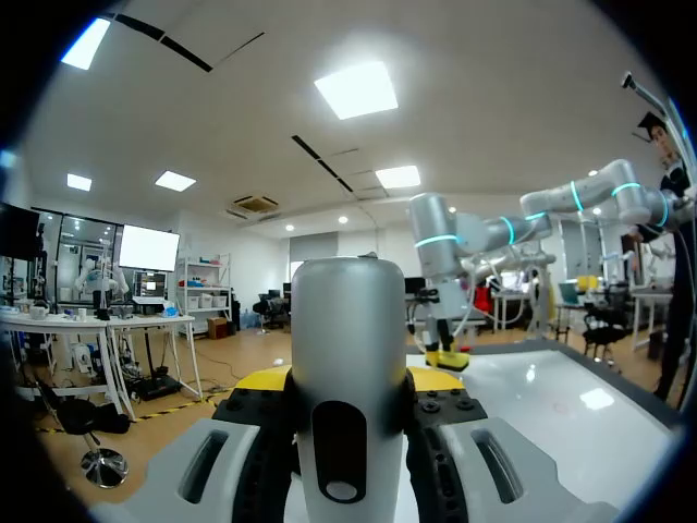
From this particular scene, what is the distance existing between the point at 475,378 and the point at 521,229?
0.465 m

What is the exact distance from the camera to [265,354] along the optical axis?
308.3 centimetres

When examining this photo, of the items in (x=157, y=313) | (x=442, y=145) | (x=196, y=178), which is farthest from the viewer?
(x=196, y=178)

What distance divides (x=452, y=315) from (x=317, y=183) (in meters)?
3.444

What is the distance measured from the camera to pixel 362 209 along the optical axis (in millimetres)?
4460

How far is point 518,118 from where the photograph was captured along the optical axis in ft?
5.153

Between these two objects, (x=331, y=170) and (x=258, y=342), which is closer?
(x=331, y=170)

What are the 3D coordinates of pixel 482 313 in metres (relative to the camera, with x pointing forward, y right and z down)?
(1.671, 1.065, 0.361)

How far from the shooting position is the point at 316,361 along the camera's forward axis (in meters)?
0.077

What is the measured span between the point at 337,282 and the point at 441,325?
0.511m

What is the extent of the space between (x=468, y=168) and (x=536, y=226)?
286.1cm

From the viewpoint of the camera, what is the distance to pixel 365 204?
4.196m

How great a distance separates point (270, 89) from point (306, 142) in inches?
35.56

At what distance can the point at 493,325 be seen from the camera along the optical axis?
4167mm

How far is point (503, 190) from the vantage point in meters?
3.343

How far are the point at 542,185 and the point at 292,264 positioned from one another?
5949 mm

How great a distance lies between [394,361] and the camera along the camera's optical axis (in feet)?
0.267

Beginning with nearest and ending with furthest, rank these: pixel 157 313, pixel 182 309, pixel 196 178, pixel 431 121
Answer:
pixel 157 313 → pixel 431 121 → pixel 196 178 → pixel 182 309

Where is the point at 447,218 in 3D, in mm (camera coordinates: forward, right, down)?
(483, 210, -115)

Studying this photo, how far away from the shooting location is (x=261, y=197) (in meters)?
3.790

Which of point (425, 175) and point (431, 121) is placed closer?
point (431, 121)

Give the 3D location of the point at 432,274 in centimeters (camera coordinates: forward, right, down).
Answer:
(47.8, 17.0, 1.0)

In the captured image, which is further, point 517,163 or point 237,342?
point 237,342
